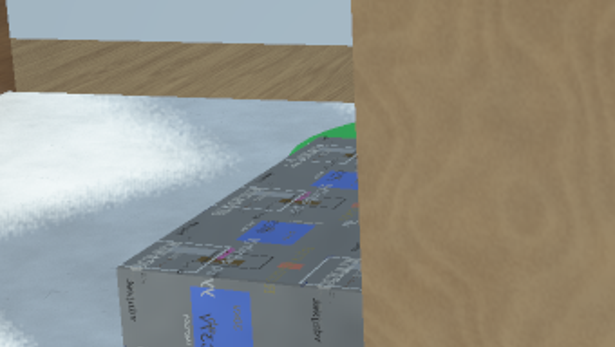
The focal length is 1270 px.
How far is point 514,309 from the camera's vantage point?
0.952 feet

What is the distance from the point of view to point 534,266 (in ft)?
0.927

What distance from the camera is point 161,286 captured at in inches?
19.36

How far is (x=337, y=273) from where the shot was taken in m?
0.476
